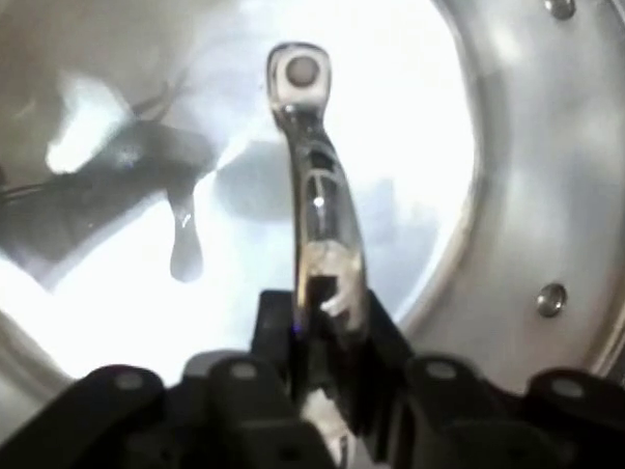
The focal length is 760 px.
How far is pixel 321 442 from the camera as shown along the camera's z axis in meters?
0.10

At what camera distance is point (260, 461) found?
9.6 cm

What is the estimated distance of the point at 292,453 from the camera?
0.319 feet

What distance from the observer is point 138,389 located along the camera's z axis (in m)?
0.12

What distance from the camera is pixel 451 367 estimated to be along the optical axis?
13.3cm

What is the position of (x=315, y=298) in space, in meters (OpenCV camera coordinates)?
(0.000, 0.012, 0.150)

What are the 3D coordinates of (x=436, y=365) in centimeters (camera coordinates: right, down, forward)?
(2.0, 2.2, 13.3)

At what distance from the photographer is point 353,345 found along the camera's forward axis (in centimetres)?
15.0

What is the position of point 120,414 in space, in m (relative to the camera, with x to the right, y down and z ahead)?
(-0.028, 0.027, 0.109)

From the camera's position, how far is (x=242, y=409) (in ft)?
0.37

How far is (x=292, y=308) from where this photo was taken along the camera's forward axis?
0.507 ft

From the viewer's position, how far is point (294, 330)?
0.15m
